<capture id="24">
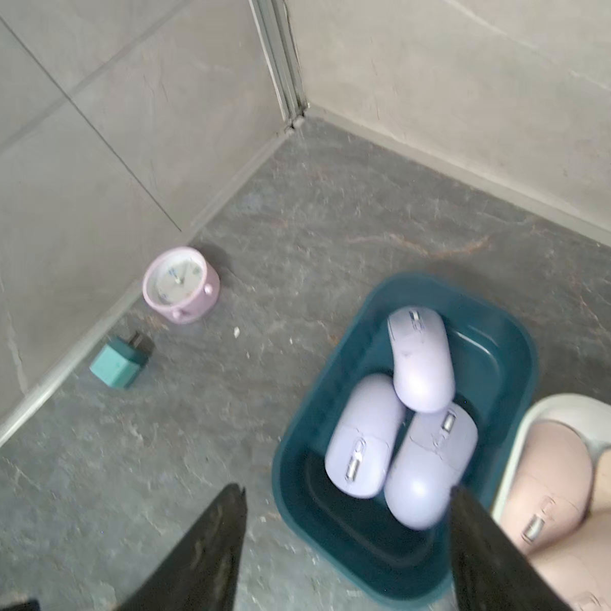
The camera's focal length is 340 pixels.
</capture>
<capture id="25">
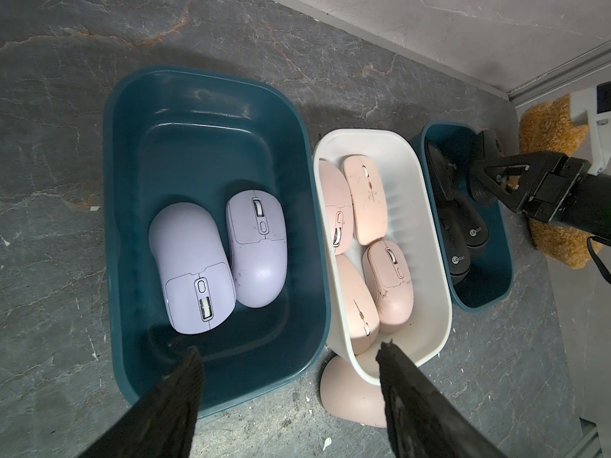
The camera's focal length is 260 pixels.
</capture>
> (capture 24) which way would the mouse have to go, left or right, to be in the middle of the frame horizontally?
left
